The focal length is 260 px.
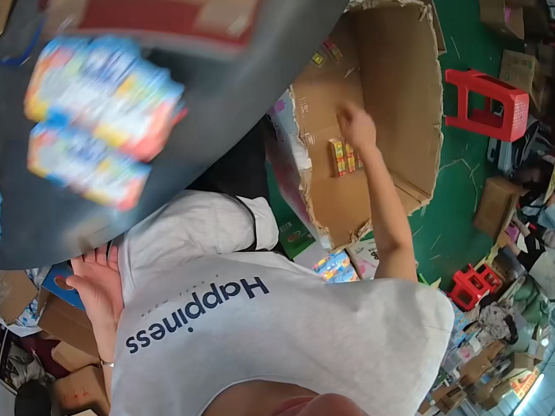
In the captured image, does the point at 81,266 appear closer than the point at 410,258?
Yes

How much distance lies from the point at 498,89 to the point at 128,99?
5.347ft

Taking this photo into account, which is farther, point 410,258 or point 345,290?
point 410,258

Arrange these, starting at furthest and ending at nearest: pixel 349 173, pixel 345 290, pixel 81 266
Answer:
pixel 349 173 → pixel 81 266 → pixel 345 290

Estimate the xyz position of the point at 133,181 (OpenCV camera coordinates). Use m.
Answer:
(-0.154, -0.028, 0.244)

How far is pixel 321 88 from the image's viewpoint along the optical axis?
0.70m

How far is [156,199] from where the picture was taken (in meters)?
0.27

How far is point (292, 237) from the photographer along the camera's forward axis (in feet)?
3.80

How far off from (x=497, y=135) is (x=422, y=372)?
5.093 feet

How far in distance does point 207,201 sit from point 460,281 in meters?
3.74

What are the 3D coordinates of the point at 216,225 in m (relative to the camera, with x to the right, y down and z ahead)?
(-0.089, 0.026, 0.372)

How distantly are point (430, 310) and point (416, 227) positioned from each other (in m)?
1.72

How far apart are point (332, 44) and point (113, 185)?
67.7cm

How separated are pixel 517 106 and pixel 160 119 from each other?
1.55 m

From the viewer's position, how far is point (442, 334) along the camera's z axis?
192 mm

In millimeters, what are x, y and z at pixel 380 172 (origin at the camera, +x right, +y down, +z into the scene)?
(198, -69, 467)

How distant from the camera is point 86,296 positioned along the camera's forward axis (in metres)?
0.26

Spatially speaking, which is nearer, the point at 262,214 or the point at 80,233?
the point at 80,233

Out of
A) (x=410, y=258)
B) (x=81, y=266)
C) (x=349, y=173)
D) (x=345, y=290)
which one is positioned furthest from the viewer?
(x=349, y=173)

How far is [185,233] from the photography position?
346 mm

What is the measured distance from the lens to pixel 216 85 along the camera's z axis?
0.761 ft

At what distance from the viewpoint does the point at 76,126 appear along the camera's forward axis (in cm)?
17.8

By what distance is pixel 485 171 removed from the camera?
6.317 feet
